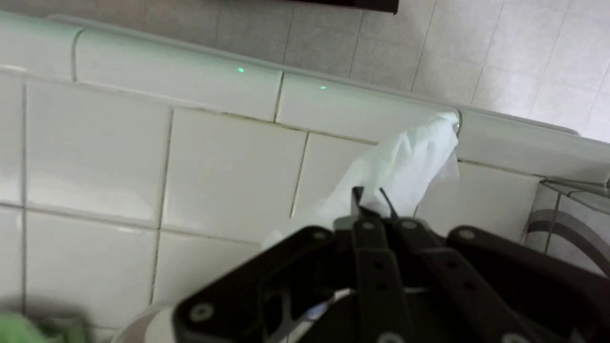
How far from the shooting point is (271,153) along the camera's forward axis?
0.299 meters

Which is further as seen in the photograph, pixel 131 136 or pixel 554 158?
pixel 554 158

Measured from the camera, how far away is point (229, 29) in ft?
3.850

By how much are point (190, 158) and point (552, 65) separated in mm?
1440

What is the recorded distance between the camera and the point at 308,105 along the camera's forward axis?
0.288 m

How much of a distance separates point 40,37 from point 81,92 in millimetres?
46

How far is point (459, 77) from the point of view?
1267 millimetres

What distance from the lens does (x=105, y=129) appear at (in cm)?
28.5

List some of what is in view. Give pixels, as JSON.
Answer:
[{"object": "towel", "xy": [405, 160]}]

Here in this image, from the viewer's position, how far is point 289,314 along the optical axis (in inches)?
4.26

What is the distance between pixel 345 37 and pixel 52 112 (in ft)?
3.522

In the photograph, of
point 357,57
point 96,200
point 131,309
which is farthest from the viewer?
point 357,57

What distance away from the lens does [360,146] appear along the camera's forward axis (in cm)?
30.1

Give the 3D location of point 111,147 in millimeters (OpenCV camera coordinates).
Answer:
(-161, -20, 289)

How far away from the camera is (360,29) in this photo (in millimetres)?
1203

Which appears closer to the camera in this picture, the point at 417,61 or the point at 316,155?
the point at 316,155

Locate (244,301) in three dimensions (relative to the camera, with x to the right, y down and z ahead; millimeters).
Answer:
(-16, 33, 90)

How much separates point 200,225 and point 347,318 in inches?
9.83
